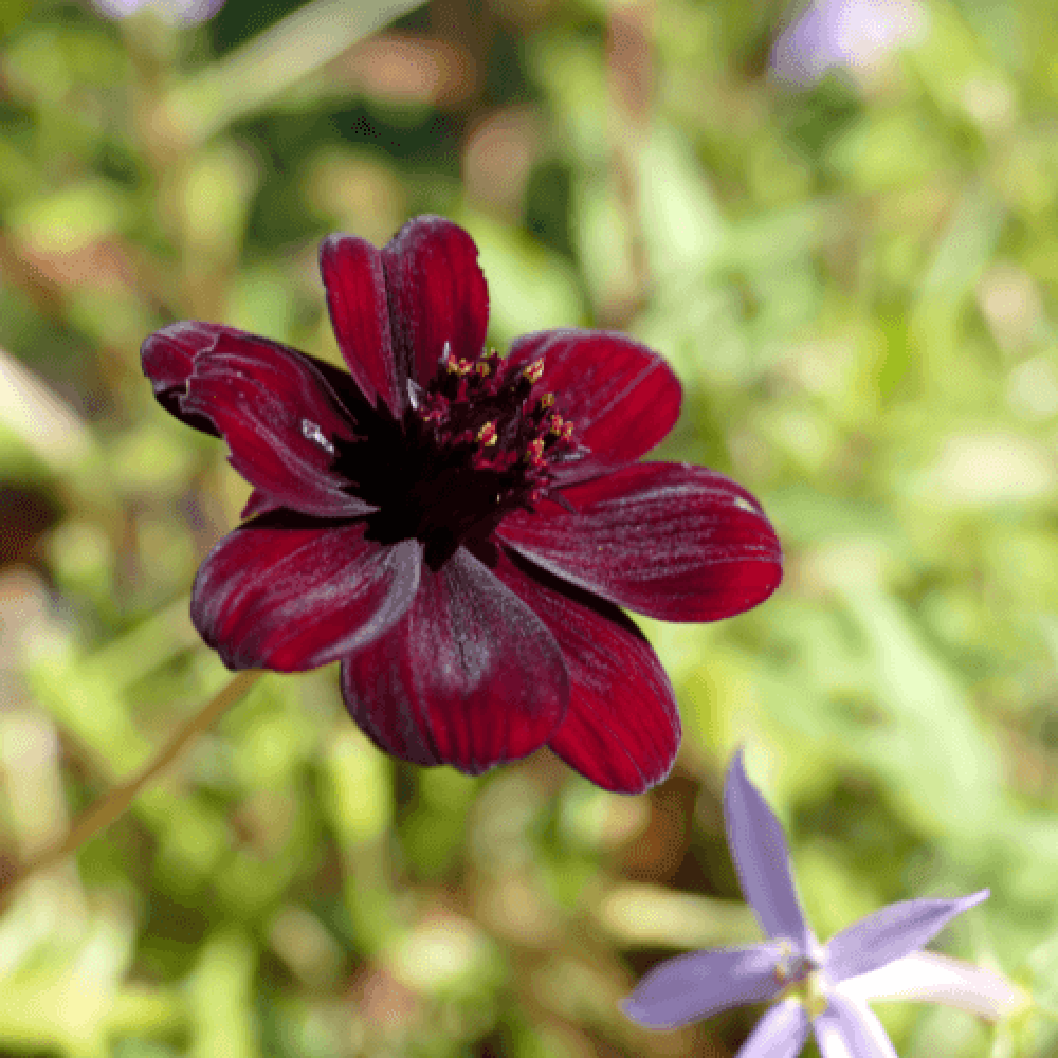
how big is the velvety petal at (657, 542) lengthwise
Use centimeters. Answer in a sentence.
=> The true length of the velvety petal at (657, 542), not its pixel size, is 1.8 centimetres.
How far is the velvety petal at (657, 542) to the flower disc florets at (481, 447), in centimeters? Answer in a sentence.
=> The distance separating the velvety petal at (657, 542) and the flower disc florets at (481, 447) is roughly 1.3 centimetres.
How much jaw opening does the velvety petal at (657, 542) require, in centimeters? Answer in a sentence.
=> From the image, the width of the velvety petal at (657, 542) is estimated at 1.0 centimetres.
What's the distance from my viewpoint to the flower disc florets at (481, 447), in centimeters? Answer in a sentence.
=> From where the picture was taken, the flower disc florets at (481, 447) are about 10.1 centimetres away.
